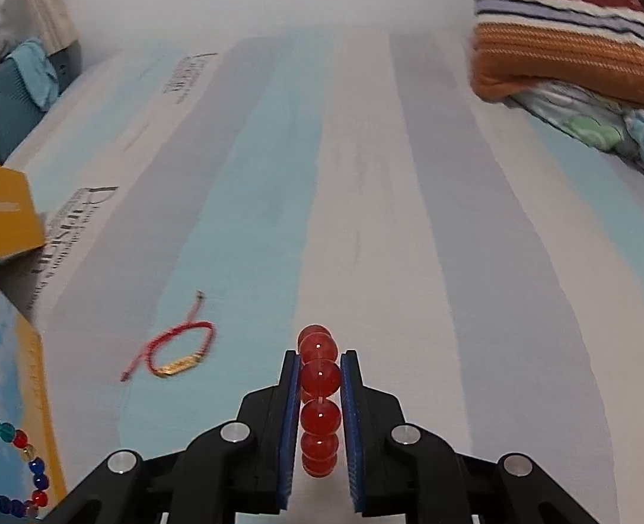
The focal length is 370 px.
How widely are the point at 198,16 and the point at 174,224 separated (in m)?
0.871

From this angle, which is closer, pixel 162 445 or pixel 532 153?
pixel 162 445

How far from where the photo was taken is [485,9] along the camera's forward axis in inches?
23.23

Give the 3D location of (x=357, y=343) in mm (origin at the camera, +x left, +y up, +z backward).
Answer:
(-32, -72, -320)

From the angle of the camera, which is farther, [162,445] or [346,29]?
[346,29]

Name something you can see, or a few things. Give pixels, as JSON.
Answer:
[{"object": "red bead bracelet", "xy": [319, 414]}]

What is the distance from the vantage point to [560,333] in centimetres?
31.1

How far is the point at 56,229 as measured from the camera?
18.19 inches

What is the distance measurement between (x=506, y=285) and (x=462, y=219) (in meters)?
0.113

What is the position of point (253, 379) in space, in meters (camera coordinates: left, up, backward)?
(0.059, -0.100, -0.299)

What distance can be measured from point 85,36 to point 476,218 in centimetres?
133.9

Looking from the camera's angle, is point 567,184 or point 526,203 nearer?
point 526,203

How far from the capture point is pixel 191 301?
359 millimetres

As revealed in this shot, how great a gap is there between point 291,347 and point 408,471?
25.7 centimetres

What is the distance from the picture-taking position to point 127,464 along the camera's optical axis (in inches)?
2.46

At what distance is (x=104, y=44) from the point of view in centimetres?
93.1

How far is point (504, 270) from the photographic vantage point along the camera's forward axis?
37.3cm

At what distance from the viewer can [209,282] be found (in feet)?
1.236
